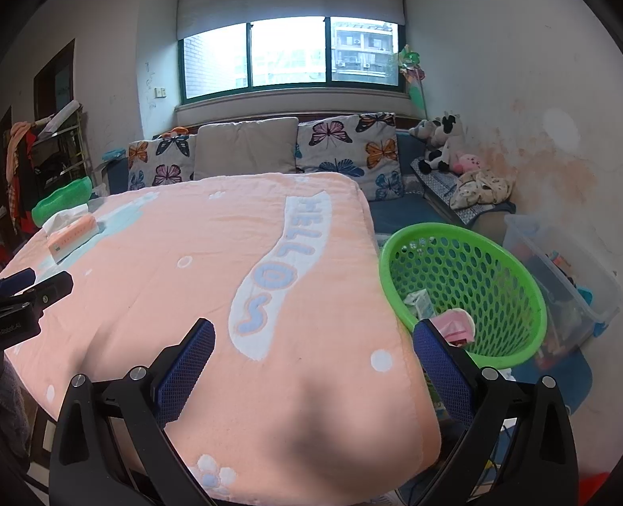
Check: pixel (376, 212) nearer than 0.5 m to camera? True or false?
false

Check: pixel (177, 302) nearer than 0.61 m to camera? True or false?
true

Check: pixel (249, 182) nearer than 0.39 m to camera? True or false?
false

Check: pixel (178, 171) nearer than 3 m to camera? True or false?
true

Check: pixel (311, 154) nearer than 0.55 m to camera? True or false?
false

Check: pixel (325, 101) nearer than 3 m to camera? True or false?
true

